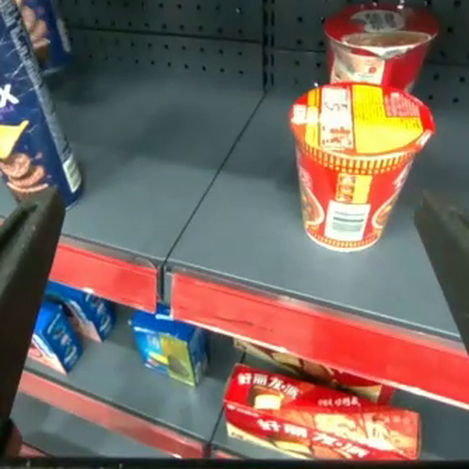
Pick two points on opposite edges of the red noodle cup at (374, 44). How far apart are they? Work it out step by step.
True span ≈ 8.8 cm
Edge pixels: (328, 39), (427, 50)
Apparent span = √((427 − 328)² + (50 − 39)²) = 100 px
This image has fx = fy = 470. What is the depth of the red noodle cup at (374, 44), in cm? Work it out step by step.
Distance from the camera = focal length × true span / apparent span = 470 × 8.8 / 100 = 41.4 cm
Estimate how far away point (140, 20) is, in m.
0.58
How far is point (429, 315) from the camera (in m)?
0.33
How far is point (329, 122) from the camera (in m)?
0.33
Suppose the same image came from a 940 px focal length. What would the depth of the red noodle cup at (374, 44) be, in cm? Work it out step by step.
Distance from the camera = focal length × true span / apparent span = 940 × 8.8 / 100 = 82.7 cm
